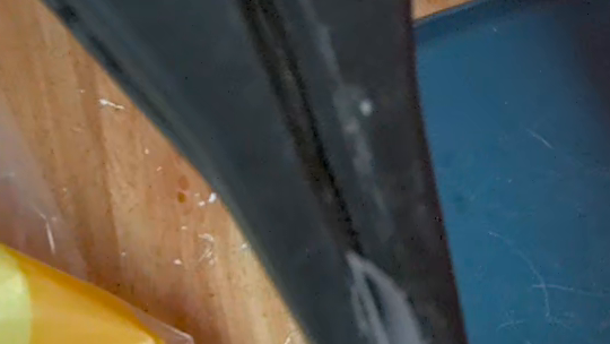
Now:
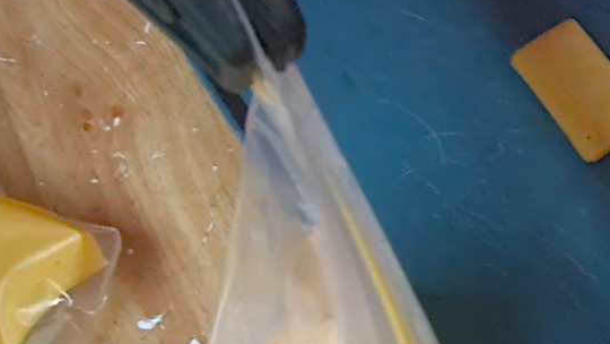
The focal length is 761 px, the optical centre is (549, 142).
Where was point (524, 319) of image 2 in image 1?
out of view
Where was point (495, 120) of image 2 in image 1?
out of view
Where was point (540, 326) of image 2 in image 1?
out of view
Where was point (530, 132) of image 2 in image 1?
out of view
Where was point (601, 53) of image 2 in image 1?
out of view
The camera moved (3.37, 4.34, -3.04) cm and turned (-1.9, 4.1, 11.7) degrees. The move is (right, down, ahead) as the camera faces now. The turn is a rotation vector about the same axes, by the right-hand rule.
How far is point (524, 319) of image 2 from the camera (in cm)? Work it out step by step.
In image 1: out of view, so can't triangulate
Depth ~ 28.1 cm
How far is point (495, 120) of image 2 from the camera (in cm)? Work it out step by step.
In image 1: out of view, so can't triangulate
Depth ~ 31.6 cm
